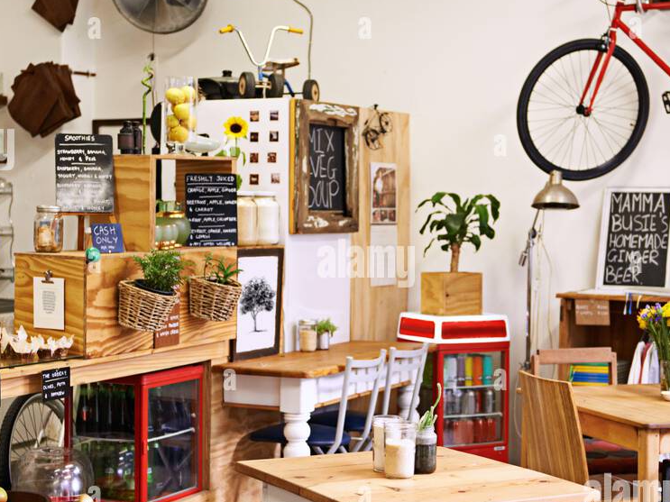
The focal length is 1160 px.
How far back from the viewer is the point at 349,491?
10.5ft

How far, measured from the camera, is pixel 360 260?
666cm

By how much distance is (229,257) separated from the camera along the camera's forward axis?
552 cm

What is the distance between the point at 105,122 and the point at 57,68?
0.53 metres

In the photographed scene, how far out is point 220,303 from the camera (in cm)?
528

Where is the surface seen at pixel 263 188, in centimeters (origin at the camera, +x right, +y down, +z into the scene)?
(-37, -32, 604)

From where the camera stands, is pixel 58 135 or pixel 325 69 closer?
pixel 58 135

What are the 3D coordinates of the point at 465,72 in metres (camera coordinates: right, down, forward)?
(0.82, -1.12, 7.29)

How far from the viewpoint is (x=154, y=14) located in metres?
7.79

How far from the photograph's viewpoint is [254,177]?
6.07m

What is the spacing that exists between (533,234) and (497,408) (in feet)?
3.56

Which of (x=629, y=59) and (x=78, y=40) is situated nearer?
(x=629, y=59)

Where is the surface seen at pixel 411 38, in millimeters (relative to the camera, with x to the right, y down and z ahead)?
(490, -1355, 7424)

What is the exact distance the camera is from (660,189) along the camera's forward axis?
264 inches

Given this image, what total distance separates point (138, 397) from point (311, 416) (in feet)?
3.57

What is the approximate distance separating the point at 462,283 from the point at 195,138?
6.18 feet

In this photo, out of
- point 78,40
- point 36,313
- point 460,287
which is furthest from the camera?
point 78,40

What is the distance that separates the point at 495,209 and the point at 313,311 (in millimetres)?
1389

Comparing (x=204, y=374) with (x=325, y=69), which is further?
(x=325, y=69)

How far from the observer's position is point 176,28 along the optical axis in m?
7.81

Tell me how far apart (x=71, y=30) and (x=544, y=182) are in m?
3.43

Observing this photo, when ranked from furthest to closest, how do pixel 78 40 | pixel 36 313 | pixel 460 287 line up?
pixel 78 40 > pixel 460 287 > pixel 36 313

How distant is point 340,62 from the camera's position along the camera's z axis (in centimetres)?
762
